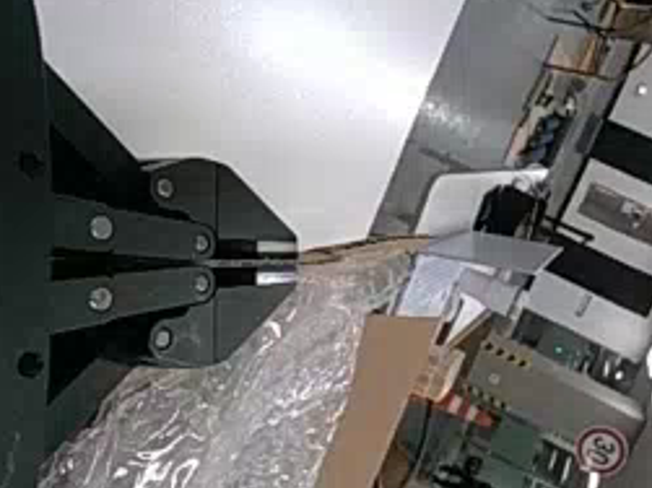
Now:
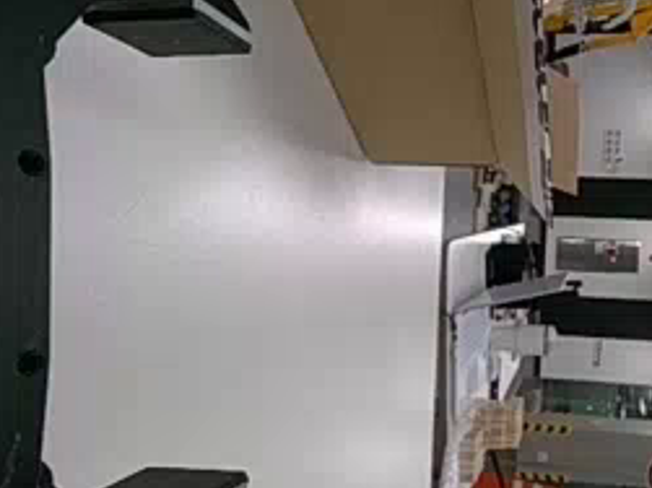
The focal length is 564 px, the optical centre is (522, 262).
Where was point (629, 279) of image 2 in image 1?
[643, 249]
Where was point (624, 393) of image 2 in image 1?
[595, 350]
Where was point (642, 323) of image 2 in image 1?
[638, 295]
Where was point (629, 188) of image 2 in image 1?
out of view
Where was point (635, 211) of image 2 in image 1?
out of view
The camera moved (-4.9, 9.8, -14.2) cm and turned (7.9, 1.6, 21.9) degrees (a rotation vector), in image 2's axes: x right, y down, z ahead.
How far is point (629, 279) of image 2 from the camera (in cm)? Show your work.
In image 1: (643, 249)
Lens distortion: small
Corrected for the turn = (643, 249) rotated by (-7.9, -1.6, -21.9) degrees = (628, 284)
Disparity in y = 284 − 279 = 5 px, too small to triangulate
Depth ≈ 1098.1 cm
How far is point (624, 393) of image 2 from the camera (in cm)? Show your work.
In image 1: (595, 350)
Lens distortion: small
Corrected for the turn = (595, 350) rotated by (-7.9, -1.6, -21.9) degrees = (624, 398)
Disparity in y = 398 − 393 = 5 px, too small to triangulate
Depth ≈ 1102.9 cm
